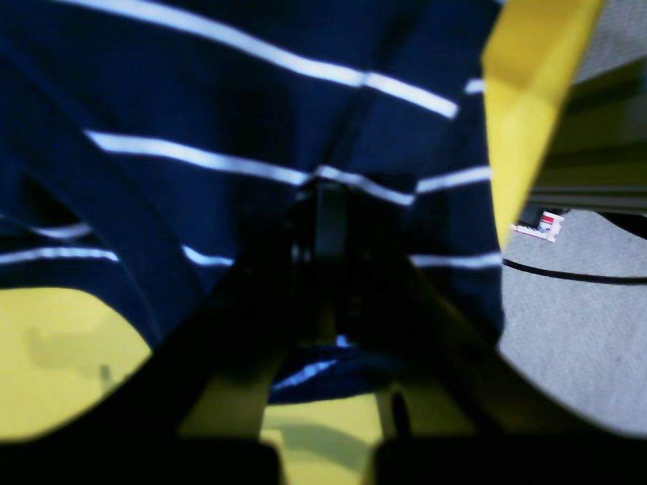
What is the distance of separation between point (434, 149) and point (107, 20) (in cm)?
10.5

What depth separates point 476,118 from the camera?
0.114m

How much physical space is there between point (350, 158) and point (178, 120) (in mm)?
52

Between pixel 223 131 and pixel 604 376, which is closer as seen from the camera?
pixel 223 131

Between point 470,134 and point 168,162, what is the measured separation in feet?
0.304

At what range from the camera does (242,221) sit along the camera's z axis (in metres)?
0.112

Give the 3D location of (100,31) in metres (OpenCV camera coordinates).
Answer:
(-0.067, -0.063, 0.109)

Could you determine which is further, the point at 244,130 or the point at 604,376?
the point at 604,376

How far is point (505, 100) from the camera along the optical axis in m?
0.116

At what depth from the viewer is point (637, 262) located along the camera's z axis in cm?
84.8

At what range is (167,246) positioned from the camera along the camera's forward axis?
0.373 ft

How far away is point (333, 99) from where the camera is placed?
0.108m

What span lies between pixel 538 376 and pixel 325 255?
1012mm

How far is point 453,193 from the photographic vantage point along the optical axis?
0.115 metres

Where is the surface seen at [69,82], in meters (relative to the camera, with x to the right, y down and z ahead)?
(-0.078, -0.049, 0.112)

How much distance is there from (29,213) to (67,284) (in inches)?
1.01

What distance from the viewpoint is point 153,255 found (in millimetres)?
113

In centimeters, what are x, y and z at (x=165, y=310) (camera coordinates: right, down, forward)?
(-5.0, 2.2, 11.7)

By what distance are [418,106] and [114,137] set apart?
0.092 meters

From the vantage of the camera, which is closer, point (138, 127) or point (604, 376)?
point (138, 127)

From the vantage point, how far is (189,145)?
10.8 cm
